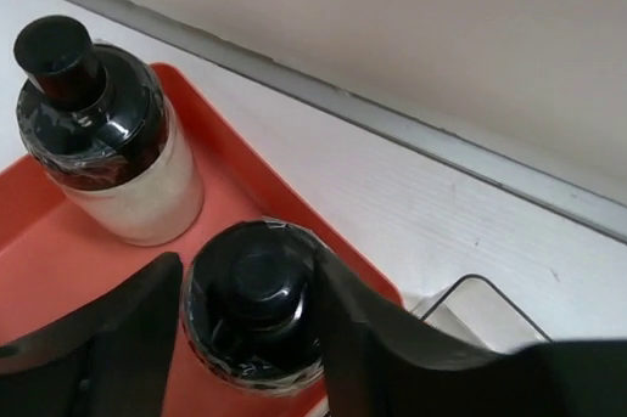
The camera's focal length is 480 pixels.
[INFO] the bottle near x=98, y=120 horizontal side vs hand: left
[INFO] the red tray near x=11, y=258 lateral side vs the fingertips: left
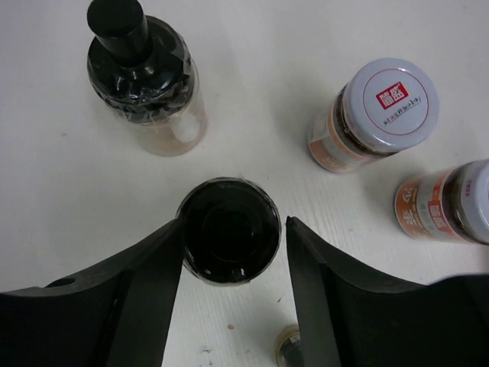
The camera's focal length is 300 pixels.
[INFO] the bottle near x=143, y=74 horizontal side vs hand: left
